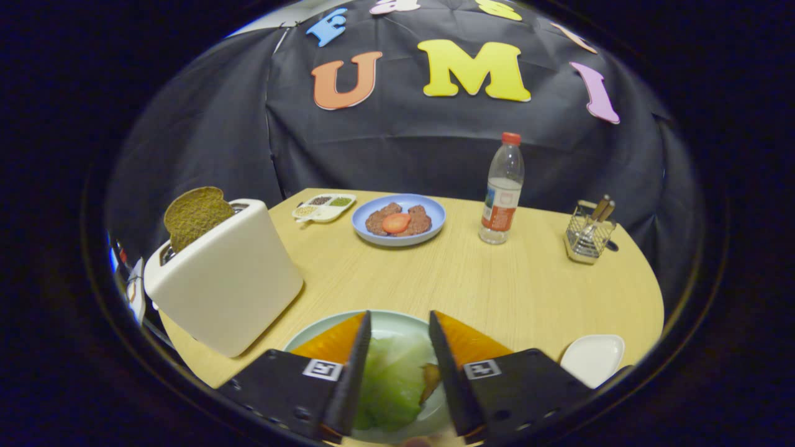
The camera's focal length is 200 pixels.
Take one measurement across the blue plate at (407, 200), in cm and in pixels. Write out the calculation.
Physical size ≈ 21.0 cm
Opposite edges: (351, 220), (445, 220)
Apparent size = 445 − 351 = 94 px
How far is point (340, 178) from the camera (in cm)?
77.0
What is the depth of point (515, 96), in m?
0.425
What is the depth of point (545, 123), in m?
0.432
